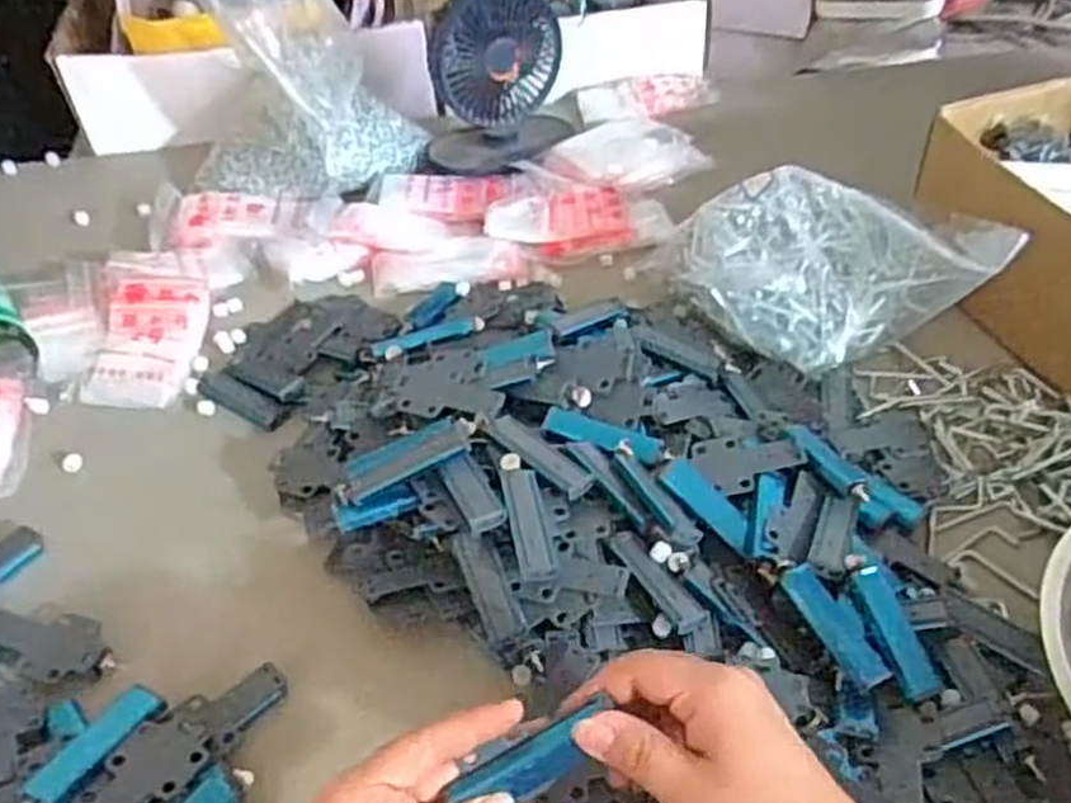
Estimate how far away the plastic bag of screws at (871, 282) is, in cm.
70.3
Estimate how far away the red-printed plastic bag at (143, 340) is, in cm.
73.1
